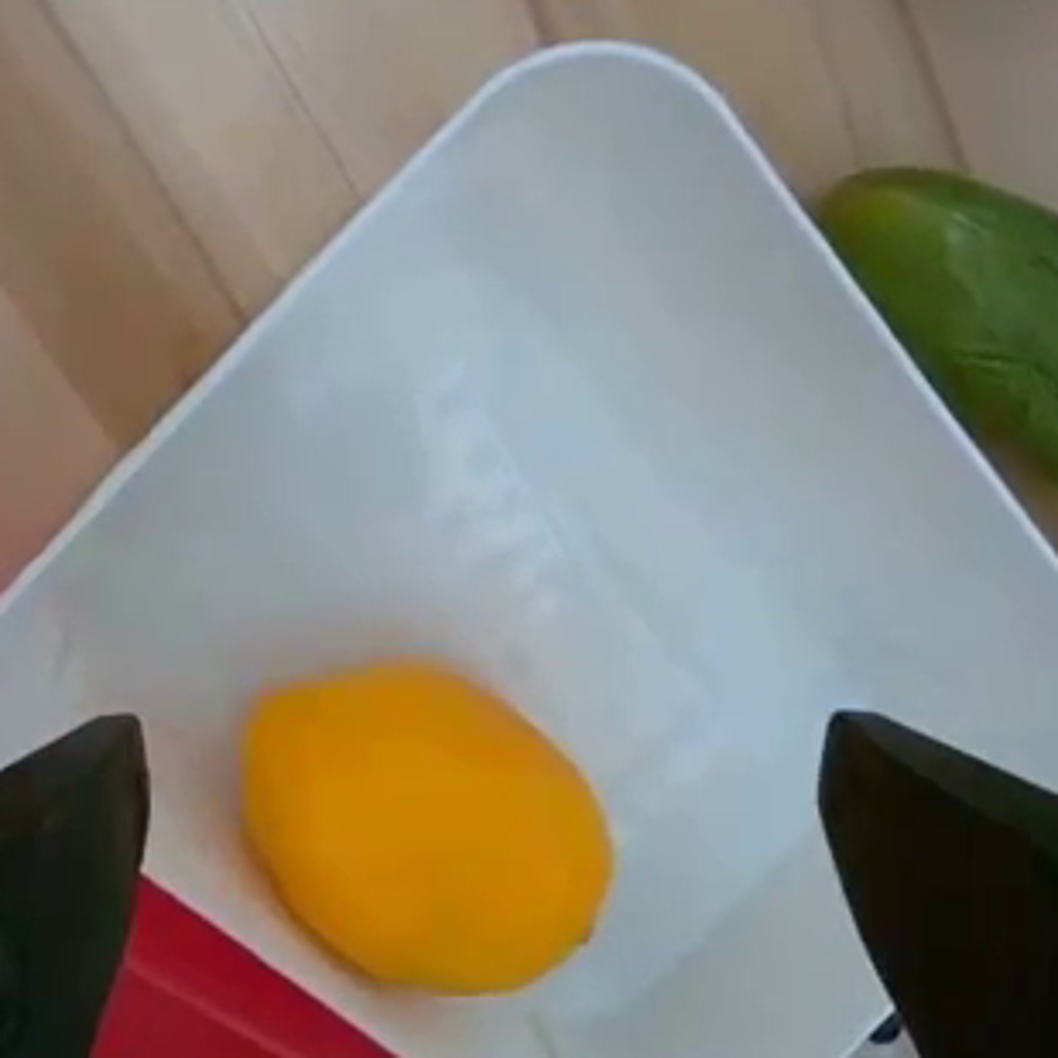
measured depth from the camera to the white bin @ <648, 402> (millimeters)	235
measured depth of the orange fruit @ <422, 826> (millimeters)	196
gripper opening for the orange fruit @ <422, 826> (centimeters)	6.9
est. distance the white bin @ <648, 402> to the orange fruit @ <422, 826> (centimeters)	10.2
